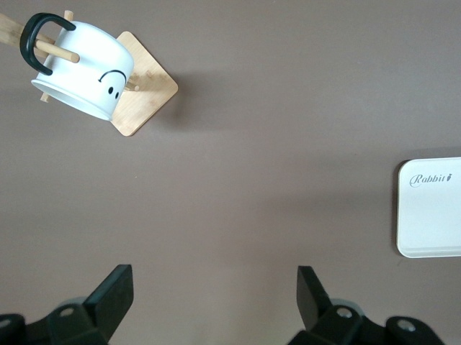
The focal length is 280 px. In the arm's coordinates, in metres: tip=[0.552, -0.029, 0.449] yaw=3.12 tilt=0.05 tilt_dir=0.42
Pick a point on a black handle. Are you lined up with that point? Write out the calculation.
Black handle: at (31, 30)
Spot straight below the gripper: (237, 181)
Offset right in the picture ≈ -0.195 m
Offset up in the picture ≈ 0.198 m
Picture right, in the arm's axes = (cos(yaw), sin(yaw)) = (cos(3.12), sin(3.12)) = (-1.000, 0.022)
Picture up, in the arm's axes = (-sin(yaw), cos(yaw)) = (-0.022, -1.000)
Move = offset right · picture right + offset up · picture up = -0.195 · (-1.000, 0.022) + 0.198 · (-0.022, -1.000) = (0.191, -0.202) m
New position = tip + move = (0.552, -0.029) + (0.191, -0.202) = (0.743, -0.231) m
Distance to move = √(0.191² + (-0.202)²) = 0.278 m
Lined up (within 0.02 m)? 0.278 ≥ 0.02, so no
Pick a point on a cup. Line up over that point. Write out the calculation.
Cup: at (90, 84)
Spot straight below the gripper: (237, 181)
Offset right in the picture ≈ -0.156 m
Offset up in the picture ≈ 0.152 m
Picture right, in the arm's axes = (cos(yaw), sin(yaw)) = (cos(3.12), sin(3.12)) = (-1.000, 0.022)
Picture up, in the arm's axes = (-sin(yaw), cos(yaw)) = (-0.022, -1.000)
Move = offset right · picture right + offset up · picture up = -0.156 · (-1.000, 0.022) + 0.152 · (-0.022, -1.000) = (0.153, -0.155) m
New position = tip + move = (0.552, -0.029) + (0.153, -0.155) = (0.705, -0.184) m
Distance to move = √(0.153² + (-0.155)²) = 0.218 m
Lined up to begin with (within 0.02 m)? 0.218 ≥ 0.02, so no
